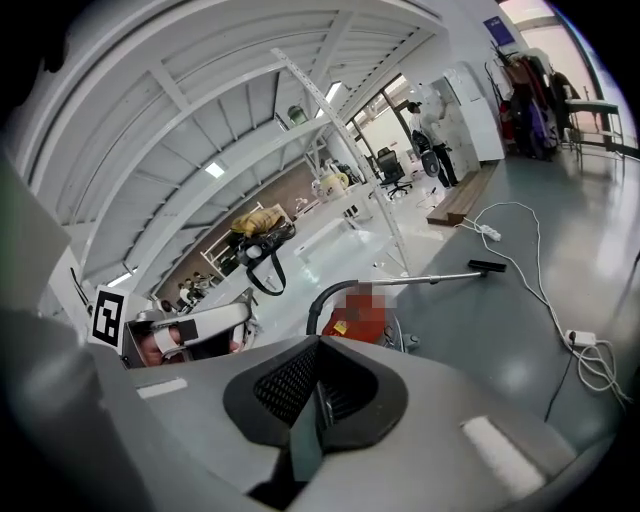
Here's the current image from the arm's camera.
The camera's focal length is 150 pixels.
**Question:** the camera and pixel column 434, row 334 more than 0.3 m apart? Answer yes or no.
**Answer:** Yes.

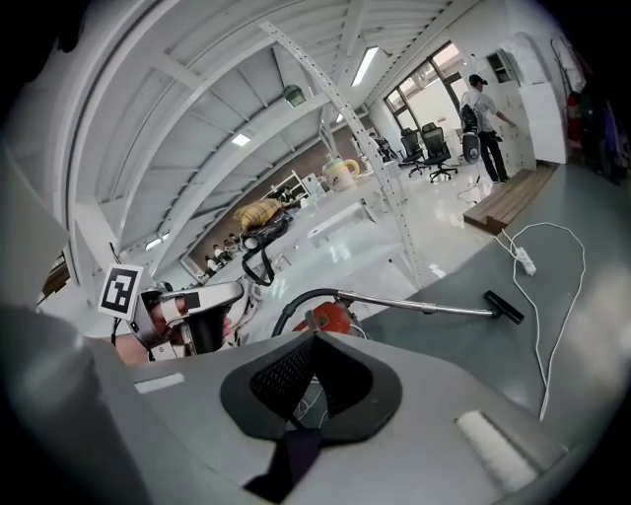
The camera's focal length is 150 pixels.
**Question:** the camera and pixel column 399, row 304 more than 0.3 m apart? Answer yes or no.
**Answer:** Yes.

